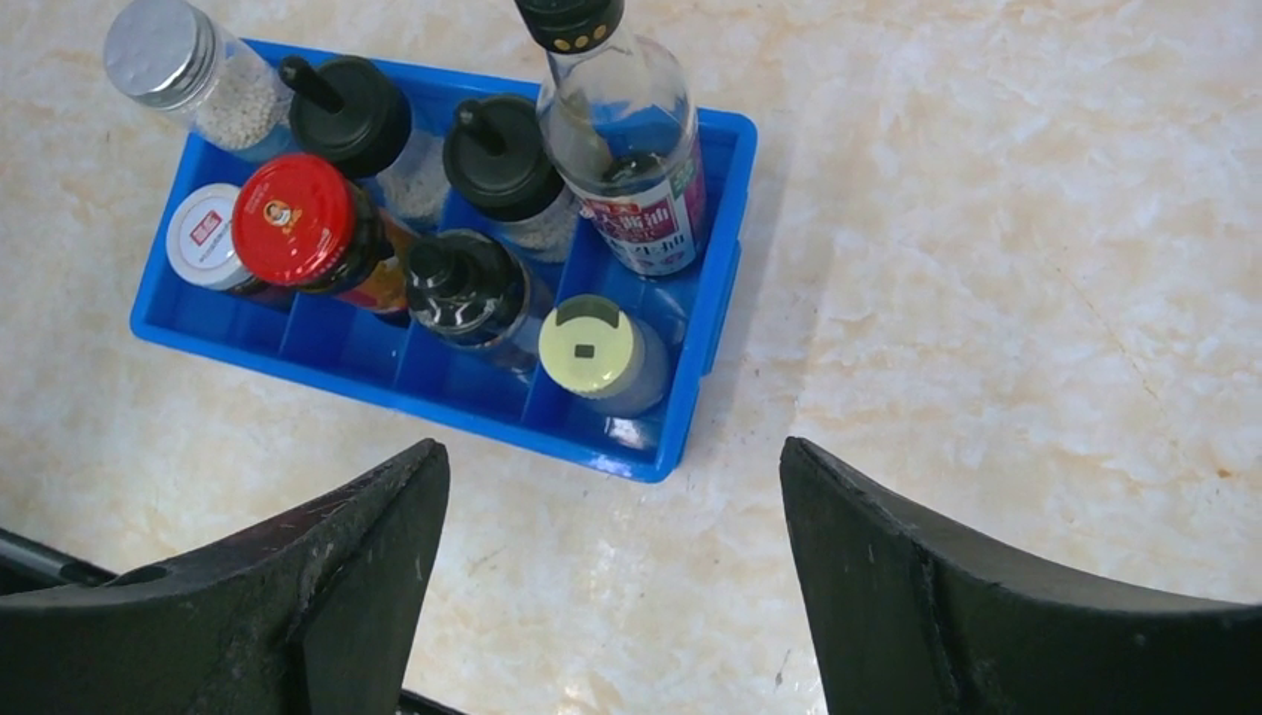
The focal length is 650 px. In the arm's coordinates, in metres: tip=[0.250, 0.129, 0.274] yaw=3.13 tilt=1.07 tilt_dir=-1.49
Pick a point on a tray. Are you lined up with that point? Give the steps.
Tray: pixel (322, 346)
Going straight down, the gripper lands at: (695, 472)
Error right in the picture ≈ -0.243 m
Error up in the picture ≈ 0.082 m
Picture right, in the arm's axes = (cos(yaw), sin(yaw)) = (cos(3.13), sin(3.13)) = (-1.000, 0.012)
Picture up, in the arm's axes = (-sin(yaw), cos(yaw)) = (-0.012, -1.000)
Move = error right · picture right + error up · picture up = -0.243 · (-1.000, 0.012) + 0.082 · (-0.012, -1.000) = (0.242, -0.085) m
Goal = tip + move = (0.250, 0.129) + (0.242, -0.085) = (0.492, 0.044) m
Length of the move = √(0.242² + (-0.085)²) = 0.256 m
Lined up (within 0.02 m)? 0.256 ≥ 0.02, so no
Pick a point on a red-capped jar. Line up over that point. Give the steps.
Red-capped jar: pixel (322, 245)
Going straight down, the gripper lands at: (695, 472)
Error right in the picture ≈ -0.166 m
Error up in the picture ≈ 0.105 m
Picture right, in the arm's axes = (cos(yaw), sin(yaw)) = (cos(3.13), sin(3.13)) = (-1.000, 0.012)
Picture up, in the arm's axes = (-sin(yaw), cos(yaw)) = (-0.012, -1.000)
Move = error right · picture right + error up · picture up = -0.166 · (-1.000, 0.012) + 0.105 · (-0.012, -1.000) = (0.165, -0.107) m
Goal = tip + move = (0.250, 0.129) + (0.165, -0.107) = (0.415, 0.022) m
Length of the move = √(0.165² + (-0.107)²) = 0.197 m
Already lined up (within 0.02 m)? 0.197 ≥ 0.02, so no
